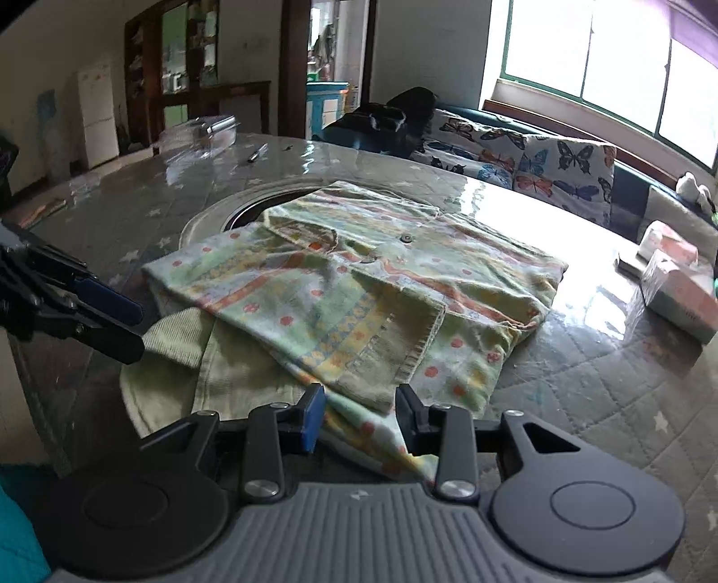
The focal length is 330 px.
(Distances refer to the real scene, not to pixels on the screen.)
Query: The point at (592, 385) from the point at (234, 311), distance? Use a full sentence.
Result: A string stretched from the point at (592, 385) to the point at (234, 311) would measure 272mm.
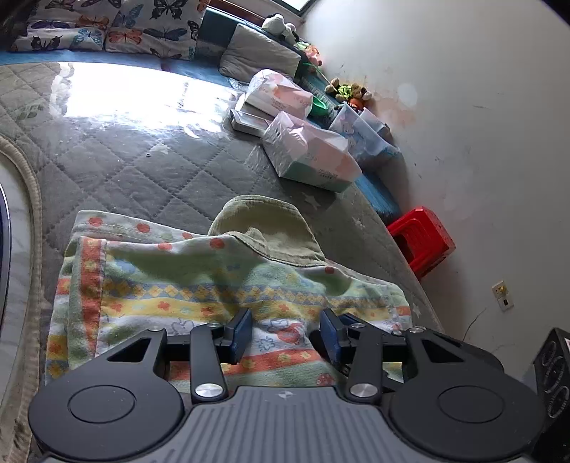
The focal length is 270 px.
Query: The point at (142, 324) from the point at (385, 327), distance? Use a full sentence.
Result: A string stretched from the point at (142, 324) to the point at (385, 327) would measure 215mm.
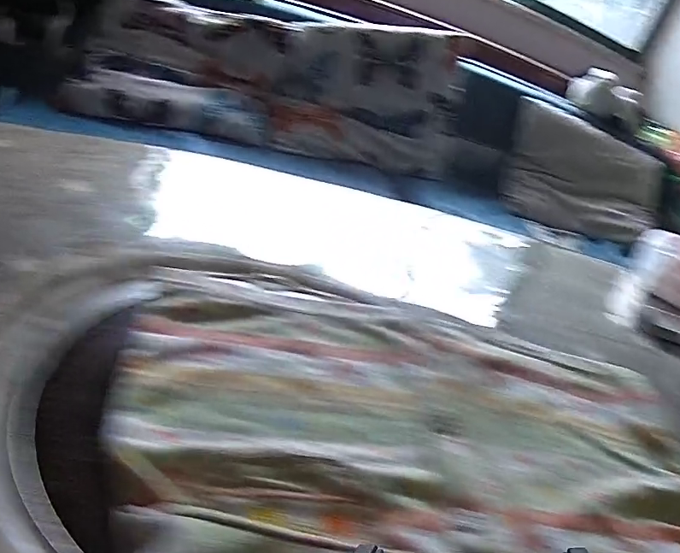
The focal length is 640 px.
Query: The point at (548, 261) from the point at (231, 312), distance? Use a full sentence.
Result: A string stretched from the point at (548, 261) to the point at (231, 312) would measure 373mm.
